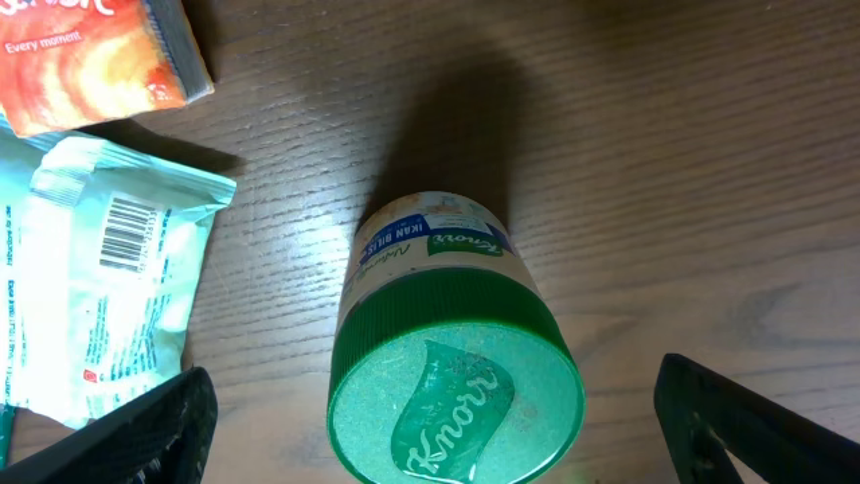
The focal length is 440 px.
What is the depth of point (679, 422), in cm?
8.6
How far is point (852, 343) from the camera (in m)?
0.22
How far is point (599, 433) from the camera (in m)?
0.24
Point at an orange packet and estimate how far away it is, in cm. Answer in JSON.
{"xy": [100, 55], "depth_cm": 11.4}
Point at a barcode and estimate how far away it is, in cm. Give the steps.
Location: (132, 217)
Opposite edges: (120, 268), (135, 201)
Size in pixels = √((135 - 120)² + (268 - 201)²) = 69 px
True size ≈ 2.3 cm
Distance from the camera = focal length · true size / size in pixels = 440 · 2.3 / 69 = 14.7 cm
